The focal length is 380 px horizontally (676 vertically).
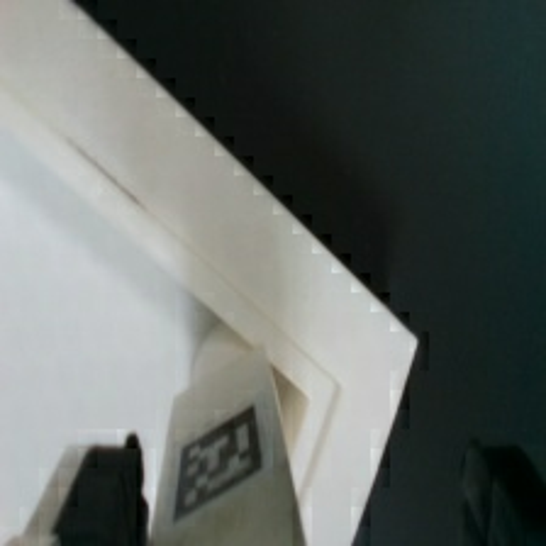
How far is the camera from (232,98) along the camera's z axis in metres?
0.14

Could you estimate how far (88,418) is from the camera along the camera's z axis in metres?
0.15

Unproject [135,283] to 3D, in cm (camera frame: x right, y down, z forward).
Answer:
(-5.3, 0.3, 14.4)

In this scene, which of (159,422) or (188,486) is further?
(159,422)

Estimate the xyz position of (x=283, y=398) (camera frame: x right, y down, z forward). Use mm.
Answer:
(2, 25, 134)

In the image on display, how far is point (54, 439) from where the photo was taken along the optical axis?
0.478 ft

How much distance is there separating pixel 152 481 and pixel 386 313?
9.7 cm

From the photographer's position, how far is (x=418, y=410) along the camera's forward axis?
0.17 metres

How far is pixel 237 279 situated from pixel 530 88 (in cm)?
13.0

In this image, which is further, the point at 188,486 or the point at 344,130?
the point at 344,130

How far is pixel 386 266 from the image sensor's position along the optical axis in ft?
0.52

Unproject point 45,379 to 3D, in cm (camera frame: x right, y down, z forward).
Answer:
(-8.6, 2.3, 14.3)

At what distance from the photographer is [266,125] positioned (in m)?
0.14

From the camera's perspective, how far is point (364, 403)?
0.430 feet

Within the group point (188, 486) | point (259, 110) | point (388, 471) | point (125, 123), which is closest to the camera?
point (188, 486)

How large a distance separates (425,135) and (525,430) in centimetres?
9.1

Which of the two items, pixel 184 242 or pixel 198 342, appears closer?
pixel 184 242

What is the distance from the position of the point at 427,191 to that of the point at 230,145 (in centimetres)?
8.0

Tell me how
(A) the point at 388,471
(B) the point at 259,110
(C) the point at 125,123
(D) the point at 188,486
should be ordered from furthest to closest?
(A) the point at 388,471
(B) the point at 259,110
(C) the point at 125,123
(D) the point at 188,486

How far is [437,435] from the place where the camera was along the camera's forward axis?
169 millimetres

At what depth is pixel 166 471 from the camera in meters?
0.10

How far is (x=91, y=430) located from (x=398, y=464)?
0.13 m

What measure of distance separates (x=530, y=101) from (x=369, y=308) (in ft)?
0.30
